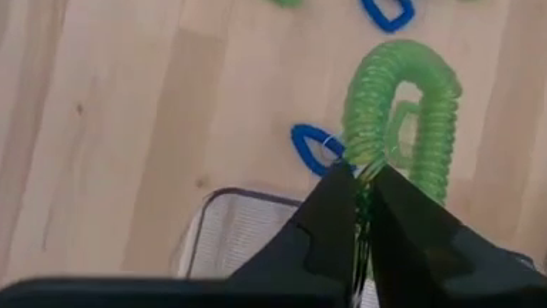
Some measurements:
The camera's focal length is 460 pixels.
point-to-point distance the surface at x=225, y=120–the surface at x=522, y=47 - 27.0 cm
camera range to the surface at x=93, y=146 - 40.7 cm
point-to-point distance the surface at x=295, y=154–the surface at x=294, y=178 - 2.1 cm
the surface at x=40, y=261 range from camera - 41.3 cm
the surface at x=294, y=178 depth (from camera) - 40.2 cm
the surface at x=295, y=154 range from camera - 40.2 cm
the surface at x=267, y=87 / the surface at x=40, y=261 distance - 23.9 cm
